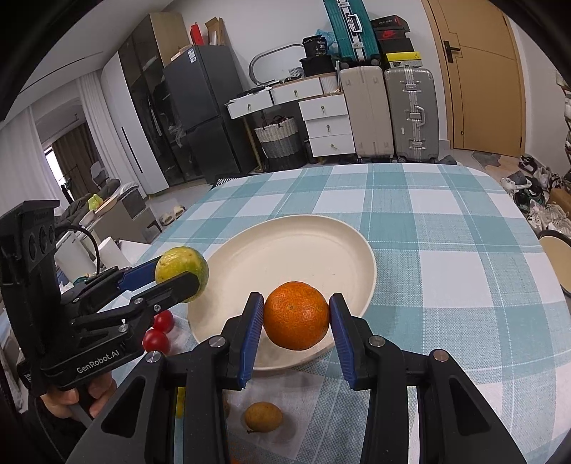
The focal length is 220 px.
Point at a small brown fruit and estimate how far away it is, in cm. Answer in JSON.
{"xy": [262, 416], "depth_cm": 12.6}
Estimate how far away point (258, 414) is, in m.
0.127
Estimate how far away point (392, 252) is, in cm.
25.1
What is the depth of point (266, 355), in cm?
18.4
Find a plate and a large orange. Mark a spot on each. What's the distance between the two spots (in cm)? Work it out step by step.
Plate: pixel (322, 252), depth ~ 27.7 cm
Large orange: pixel (296, 311), depth ~ 10.4 cm
Offset across the image ~ 4.2 cm
Depth offset = 27.7 - 10.4 = 17.3 cm
Distance = sqrt(offset across the image**2 + depth offset**2) = sqrt(4.2**2 + 17.3**2) = 17.8 cm
